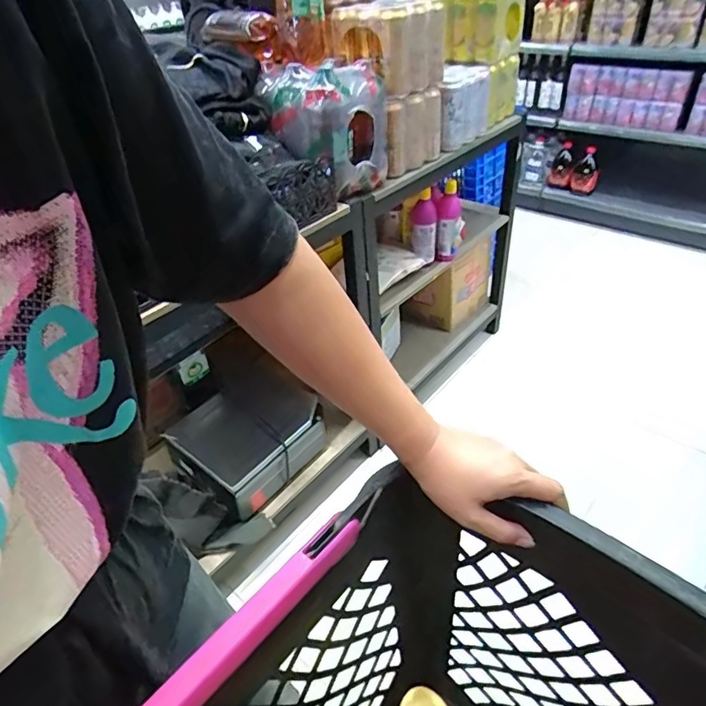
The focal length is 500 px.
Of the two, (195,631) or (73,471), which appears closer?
(73,471)

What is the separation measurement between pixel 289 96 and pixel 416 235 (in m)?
0.57

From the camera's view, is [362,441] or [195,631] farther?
[362,441]

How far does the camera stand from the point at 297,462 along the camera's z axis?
137.3cm

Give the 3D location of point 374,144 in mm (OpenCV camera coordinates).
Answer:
(46, -440, 1059)

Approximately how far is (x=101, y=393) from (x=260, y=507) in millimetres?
1052

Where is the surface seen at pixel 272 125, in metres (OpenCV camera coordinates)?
(-0.167, -0.473, 1.041)

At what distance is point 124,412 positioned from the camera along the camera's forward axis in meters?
0.29

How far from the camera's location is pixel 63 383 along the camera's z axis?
0.913 feet

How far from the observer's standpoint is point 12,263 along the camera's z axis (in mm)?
242

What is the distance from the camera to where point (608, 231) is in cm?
259.2

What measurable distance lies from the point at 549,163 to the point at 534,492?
8.144 feet

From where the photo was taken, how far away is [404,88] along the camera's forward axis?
1063mm

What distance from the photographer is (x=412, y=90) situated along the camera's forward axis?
1076 millimetres

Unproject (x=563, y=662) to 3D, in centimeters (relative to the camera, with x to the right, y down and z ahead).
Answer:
(21.1, 31.0, 50.2)

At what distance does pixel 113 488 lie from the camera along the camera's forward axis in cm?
30.8

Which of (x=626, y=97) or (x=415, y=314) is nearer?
(x=415, y=314)

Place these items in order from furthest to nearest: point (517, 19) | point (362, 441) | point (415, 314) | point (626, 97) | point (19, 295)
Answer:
point (626, 97) → point (415, 314) → point (362, 441) → point (517, 19) → point (19, 295)

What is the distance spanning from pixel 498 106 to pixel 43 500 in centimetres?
142.7

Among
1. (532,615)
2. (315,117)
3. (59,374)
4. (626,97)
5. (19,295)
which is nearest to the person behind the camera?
(19,295)

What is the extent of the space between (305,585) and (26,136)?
1.217 ft

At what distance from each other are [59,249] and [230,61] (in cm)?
100.2

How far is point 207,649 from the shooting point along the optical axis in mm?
385
